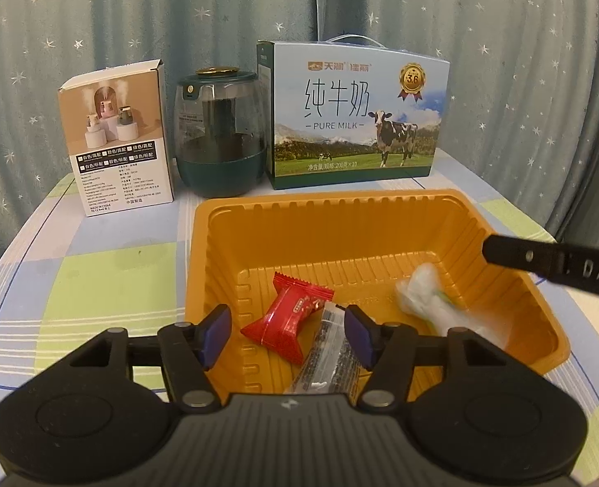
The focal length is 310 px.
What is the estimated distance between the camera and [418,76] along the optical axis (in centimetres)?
37.5

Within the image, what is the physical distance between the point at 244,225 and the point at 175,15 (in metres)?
0.475

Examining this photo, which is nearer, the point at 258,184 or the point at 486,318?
the point at 486,318

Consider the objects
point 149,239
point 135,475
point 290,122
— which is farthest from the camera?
point 290,122

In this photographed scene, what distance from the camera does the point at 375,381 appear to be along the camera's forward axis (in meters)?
0.068

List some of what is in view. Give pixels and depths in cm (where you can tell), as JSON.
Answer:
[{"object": "clear-wrapped dark bar", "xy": [327, 358]}, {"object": "red candy packet", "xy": [290, 318], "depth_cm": 22.0}, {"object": "blue milk carton box", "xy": [358, 116], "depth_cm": 39.2}, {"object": "dark green jar", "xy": [220, 132], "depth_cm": 35.4}, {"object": "small humidifier box", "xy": [117, 140], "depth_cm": 31.5}, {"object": "orange tray", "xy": [513, 275]}]

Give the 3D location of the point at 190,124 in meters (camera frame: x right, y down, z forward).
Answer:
(-0.131, -0.144, 0.335)

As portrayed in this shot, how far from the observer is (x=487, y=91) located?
61.1cm

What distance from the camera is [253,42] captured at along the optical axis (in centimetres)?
42.7

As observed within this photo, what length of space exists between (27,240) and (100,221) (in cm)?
12.5

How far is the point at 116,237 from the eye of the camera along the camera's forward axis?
1.070 ft

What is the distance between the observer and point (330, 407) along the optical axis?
59 millimetres

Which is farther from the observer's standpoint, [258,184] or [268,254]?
[258,184]

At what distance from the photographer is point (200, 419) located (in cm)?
5.2

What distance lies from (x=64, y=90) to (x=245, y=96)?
0.233 metres

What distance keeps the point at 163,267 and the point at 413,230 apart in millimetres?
264

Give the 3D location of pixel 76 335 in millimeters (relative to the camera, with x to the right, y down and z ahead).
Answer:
(-202, 86, 216)

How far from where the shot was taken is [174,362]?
0.073 m
